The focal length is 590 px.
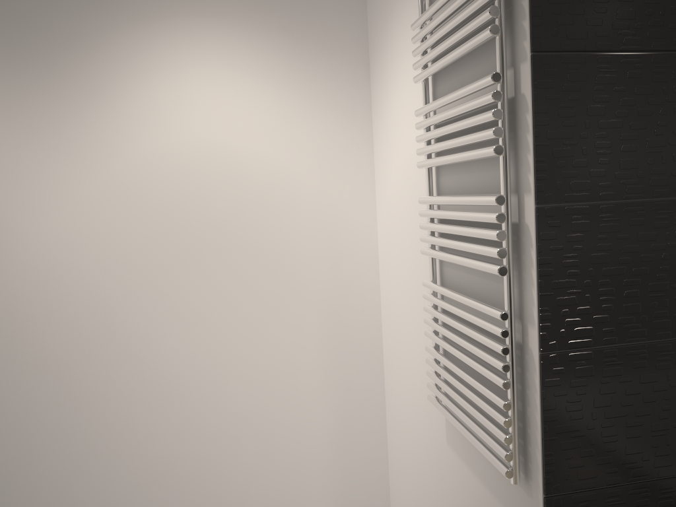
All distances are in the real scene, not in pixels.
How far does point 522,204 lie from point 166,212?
139cm

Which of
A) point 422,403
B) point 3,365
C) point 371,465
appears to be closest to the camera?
point 422,403

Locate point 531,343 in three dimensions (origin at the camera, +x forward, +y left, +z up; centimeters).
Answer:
(114, -37, -21)

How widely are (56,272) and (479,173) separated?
1528mm

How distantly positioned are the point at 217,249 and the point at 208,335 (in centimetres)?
32

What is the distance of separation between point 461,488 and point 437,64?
3.59 ft

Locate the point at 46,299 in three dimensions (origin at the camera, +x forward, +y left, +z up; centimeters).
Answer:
(206, 102, -23)

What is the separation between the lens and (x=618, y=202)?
1117 millimetres

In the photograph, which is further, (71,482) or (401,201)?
(71,482)

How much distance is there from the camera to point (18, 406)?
2060 millimetres

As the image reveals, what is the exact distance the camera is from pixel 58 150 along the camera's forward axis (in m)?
2.04

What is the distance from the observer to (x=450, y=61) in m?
1.32

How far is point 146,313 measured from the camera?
2123 mm

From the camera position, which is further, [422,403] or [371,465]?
[371,465]

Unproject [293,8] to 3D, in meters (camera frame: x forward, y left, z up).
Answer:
(2.16, 0.16, 0.83)

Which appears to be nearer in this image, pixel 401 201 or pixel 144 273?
pixel 401 201

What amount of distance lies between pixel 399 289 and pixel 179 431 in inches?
38.4

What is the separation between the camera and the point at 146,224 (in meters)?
2.11

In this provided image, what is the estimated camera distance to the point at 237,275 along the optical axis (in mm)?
2174

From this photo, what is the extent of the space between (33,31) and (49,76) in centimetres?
16

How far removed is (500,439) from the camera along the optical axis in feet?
3.88

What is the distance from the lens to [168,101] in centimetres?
209

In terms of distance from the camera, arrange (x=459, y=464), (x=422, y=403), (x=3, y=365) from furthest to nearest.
(x=3, y=365) → (x=422, y=403) → (x=459, y=464)
